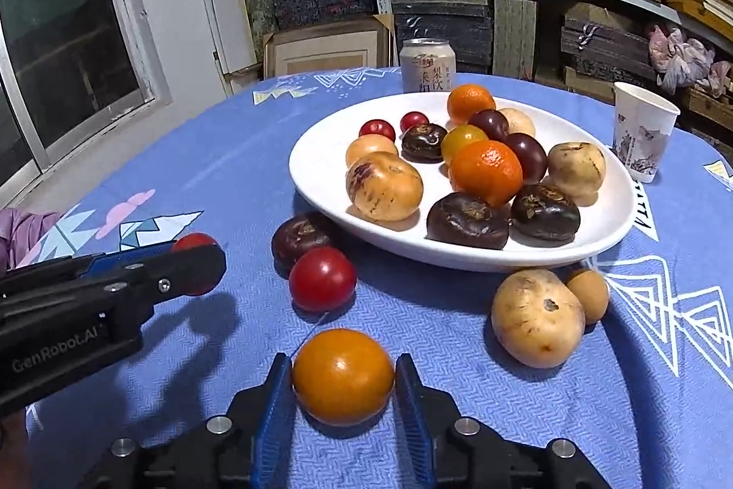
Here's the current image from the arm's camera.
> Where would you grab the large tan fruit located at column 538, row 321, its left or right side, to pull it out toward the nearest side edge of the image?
right
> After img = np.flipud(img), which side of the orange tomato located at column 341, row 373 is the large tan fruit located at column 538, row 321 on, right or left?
right
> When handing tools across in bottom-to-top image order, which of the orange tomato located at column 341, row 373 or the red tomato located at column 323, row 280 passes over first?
the orange tomato
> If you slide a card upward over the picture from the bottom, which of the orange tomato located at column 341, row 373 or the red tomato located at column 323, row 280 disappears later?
the red tomato
